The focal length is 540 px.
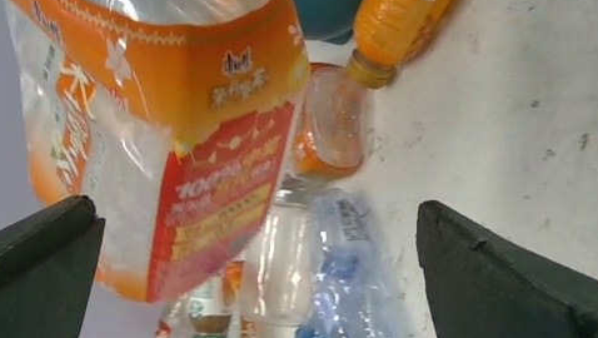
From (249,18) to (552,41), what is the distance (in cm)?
30.3

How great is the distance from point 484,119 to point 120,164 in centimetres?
31.6

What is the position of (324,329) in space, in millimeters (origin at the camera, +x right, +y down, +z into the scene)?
(22, 139, 475)

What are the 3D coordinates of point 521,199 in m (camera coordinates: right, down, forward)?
(0.152, 0.021, 0.378)

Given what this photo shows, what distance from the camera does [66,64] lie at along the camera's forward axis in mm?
158

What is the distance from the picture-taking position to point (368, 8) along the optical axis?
44.6 cm

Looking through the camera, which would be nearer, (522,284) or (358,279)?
(522,284)

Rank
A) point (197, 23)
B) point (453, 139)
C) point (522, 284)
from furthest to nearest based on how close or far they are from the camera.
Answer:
point (453, 139) → point (197, 23) → point (522, 284)

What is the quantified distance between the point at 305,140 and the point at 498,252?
0.388 m

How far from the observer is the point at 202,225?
183 millimetres

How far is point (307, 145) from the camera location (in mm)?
487

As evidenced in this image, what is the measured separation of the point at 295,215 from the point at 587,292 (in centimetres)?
44.4

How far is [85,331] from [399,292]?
467 millimetres

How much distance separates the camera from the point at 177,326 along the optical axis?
0.711 metres

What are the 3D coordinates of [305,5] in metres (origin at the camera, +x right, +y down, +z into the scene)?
(0.006, -0.144, 0.472)

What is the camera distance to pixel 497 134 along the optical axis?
40.1cm

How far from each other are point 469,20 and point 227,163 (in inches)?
13.22

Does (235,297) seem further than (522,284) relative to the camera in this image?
Yes

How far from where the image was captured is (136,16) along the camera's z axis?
131mm

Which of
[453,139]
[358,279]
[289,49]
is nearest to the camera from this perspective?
[289,49]

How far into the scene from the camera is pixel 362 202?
51.2 centimetres

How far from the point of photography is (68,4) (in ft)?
0.448

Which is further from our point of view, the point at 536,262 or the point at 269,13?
the point at 269,13
